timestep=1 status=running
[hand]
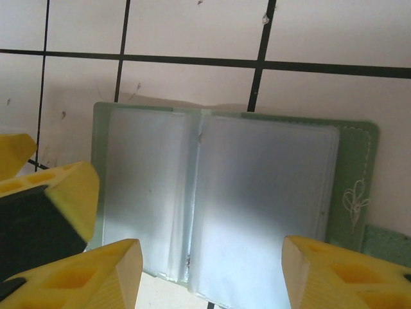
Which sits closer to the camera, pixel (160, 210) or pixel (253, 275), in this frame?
pixel (253, 275)
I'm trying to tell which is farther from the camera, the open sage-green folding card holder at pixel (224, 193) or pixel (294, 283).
open sage-green folding card holder at pixel (224, 193)
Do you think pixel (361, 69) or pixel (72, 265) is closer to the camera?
pixel (72, 265)
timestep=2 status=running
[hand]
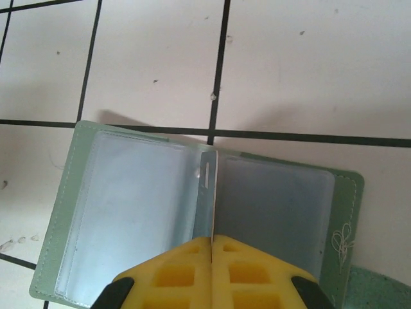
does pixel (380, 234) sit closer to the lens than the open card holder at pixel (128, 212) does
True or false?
True
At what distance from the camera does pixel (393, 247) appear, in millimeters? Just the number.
109
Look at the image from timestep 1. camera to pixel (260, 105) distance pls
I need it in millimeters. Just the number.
124
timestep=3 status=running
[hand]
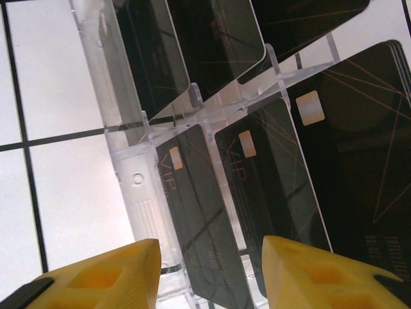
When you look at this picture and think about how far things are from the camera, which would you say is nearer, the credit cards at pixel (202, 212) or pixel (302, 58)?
credit cards at pixel (202, 212)
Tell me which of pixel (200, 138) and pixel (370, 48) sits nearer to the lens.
pixel (370, 48)
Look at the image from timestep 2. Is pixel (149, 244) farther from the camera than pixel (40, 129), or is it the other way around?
pixel (40, 129)
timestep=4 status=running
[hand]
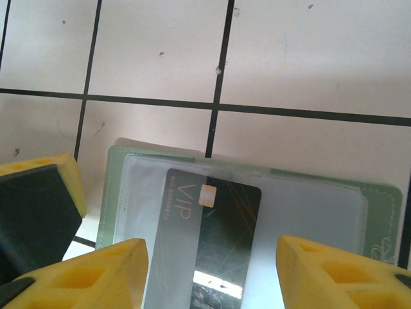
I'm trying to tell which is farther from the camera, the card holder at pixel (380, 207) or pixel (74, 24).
pixel (74, 24)
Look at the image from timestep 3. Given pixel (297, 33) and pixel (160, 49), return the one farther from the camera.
pixel (160, 49)
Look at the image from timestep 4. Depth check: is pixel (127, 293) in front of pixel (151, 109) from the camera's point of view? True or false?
True
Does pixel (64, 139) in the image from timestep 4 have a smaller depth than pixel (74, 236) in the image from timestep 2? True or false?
False
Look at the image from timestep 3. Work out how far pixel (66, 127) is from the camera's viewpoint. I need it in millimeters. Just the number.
170
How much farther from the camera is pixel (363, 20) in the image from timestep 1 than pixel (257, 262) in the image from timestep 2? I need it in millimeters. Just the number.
31
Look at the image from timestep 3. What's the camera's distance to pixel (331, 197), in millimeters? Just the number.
94
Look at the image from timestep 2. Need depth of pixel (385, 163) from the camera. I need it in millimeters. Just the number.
114
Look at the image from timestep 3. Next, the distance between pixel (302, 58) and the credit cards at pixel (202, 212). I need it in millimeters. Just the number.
141
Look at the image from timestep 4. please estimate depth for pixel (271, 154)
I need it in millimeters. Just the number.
136
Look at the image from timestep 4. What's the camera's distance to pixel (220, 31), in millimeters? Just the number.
149
